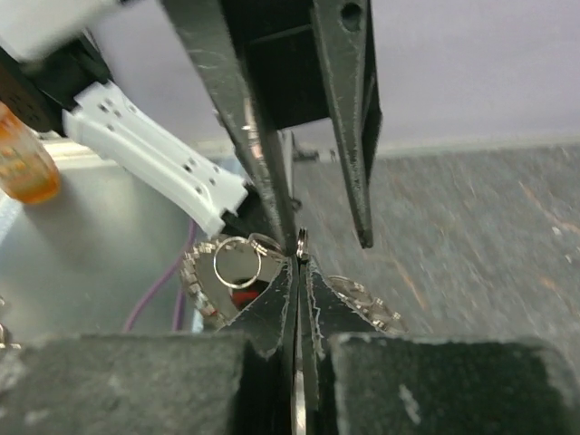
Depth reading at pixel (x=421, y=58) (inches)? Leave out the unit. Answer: 24.7
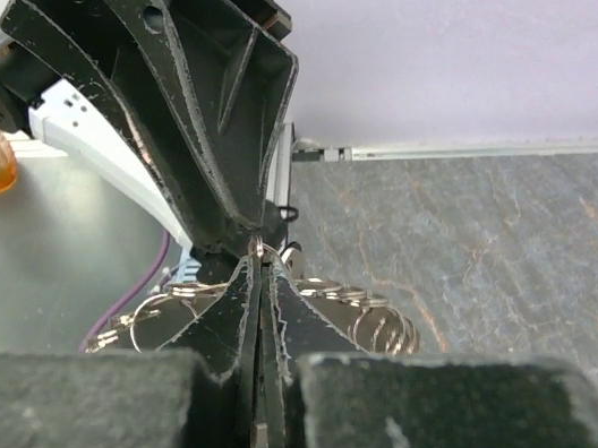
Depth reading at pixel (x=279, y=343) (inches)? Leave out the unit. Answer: 3.3
